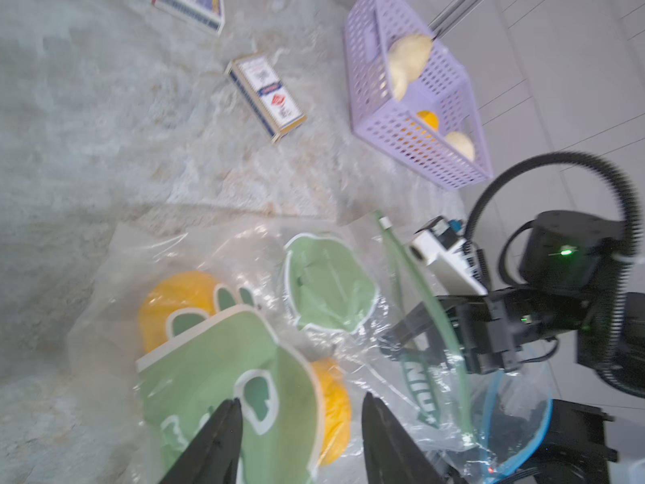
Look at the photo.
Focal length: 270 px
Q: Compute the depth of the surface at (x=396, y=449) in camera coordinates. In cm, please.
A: about 6.5 cm
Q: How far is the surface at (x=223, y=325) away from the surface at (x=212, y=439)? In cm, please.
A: about 9.5 cm
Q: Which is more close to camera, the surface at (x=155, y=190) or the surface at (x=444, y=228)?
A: the surface at (x=155, y=190)
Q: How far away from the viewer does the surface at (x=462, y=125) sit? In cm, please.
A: about 62.4 cm
